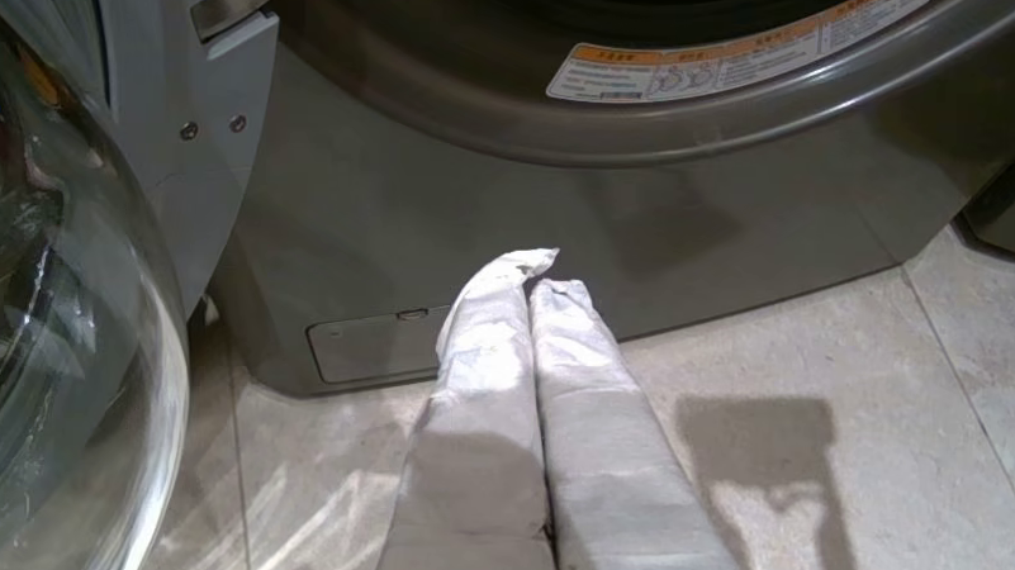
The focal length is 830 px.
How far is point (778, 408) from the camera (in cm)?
74.8
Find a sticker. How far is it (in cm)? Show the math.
Location: (610, 74)
Edges: (546, 93), (926, 2)
Size in the image = √((926 − 546)² + (93 − 2)²) = 391 px
Physical size ≈ 23.7 cm
Depth = focal length × physical size ÷ size in the image = 830 × 23.7 ÷ 391 = 50.3 cm
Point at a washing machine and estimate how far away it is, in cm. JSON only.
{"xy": [706, 86], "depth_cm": 51.6}
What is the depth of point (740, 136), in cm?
52.4
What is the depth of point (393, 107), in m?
0.430
